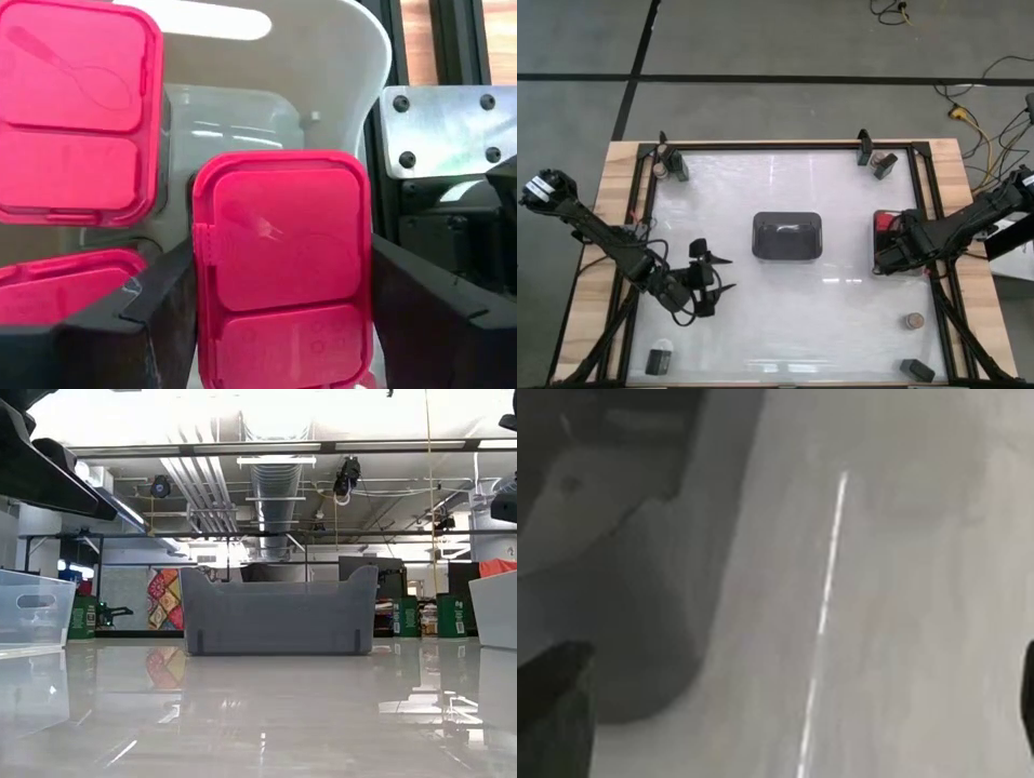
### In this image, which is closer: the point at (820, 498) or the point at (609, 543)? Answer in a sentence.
Between the point at (820, 498) and the point at (609, 543), the one closer to the camera is the point at (609, 543).

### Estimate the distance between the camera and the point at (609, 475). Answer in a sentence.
In camera coordinates, the point at (609, 475) has a depth of 0.313 meters.

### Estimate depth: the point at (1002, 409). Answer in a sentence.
The depth of the point at (1002, 409) is 0.303 meters.

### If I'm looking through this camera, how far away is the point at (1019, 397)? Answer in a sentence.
From the viewpoint of this photo, the point at (1019, 397) is 0.305 meters away.

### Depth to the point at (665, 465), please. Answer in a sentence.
The distance from the camera to the point at (665, 465) is 0.313 meters.

